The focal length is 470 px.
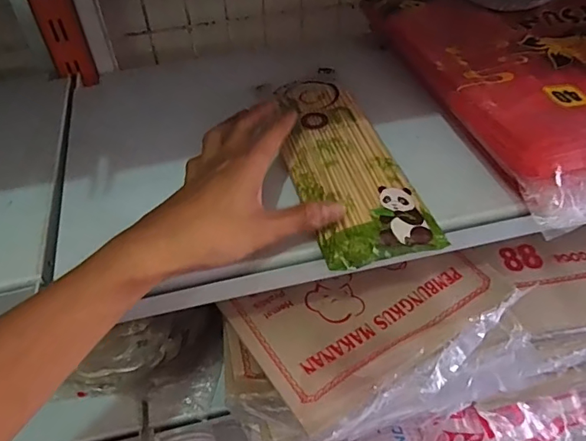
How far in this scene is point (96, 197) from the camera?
400 millimetres

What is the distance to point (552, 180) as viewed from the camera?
34.7 centimetres

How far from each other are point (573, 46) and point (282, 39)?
328mm

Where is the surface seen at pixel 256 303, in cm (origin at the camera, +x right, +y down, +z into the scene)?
(-3.8, 8.6, 49.1)

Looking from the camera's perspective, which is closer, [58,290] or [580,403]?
[58,290]

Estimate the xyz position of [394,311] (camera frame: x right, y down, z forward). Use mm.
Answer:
(102, 92, 486)

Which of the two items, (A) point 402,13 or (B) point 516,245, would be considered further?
(B) point 516,245

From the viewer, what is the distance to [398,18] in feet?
1.684

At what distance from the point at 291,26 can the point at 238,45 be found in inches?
2.87

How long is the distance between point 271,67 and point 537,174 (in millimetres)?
395

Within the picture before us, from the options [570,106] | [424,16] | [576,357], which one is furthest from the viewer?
[576,357]

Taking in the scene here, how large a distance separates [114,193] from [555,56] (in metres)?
0.433

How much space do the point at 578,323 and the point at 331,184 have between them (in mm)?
354

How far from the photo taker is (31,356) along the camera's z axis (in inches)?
9.57

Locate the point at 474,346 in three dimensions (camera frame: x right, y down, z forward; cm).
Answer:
(17.3, 12.1, 46.6)

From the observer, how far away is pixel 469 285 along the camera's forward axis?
0.511m

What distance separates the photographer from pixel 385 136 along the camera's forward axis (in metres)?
0.450

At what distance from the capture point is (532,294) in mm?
562

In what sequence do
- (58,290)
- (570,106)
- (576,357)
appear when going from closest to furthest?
(58,290) < (570,106) < (576,357)

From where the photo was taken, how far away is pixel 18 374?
240 millimetres

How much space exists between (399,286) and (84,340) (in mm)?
331

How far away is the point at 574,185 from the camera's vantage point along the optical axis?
34.7 centimetres

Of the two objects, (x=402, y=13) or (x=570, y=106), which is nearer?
(x=570, y=106)
